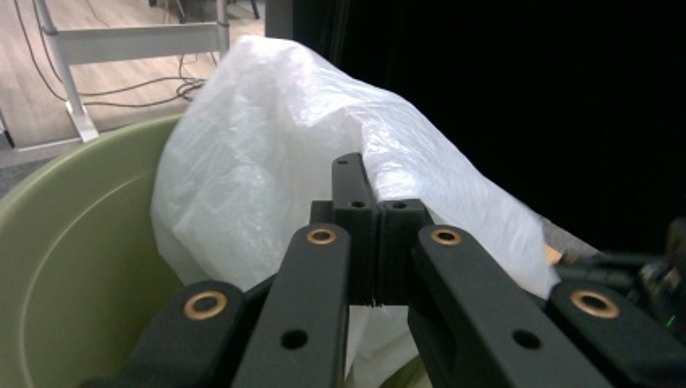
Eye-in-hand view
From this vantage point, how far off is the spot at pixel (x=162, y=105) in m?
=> 1.840 metres
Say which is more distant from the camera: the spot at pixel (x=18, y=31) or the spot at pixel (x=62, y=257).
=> The spot at pixel (x=18, y=31)
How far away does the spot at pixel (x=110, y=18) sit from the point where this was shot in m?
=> 2.744 metres
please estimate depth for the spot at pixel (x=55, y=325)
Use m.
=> 0.162 metres
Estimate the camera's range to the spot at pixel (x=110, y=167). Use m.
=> 0.199 metres
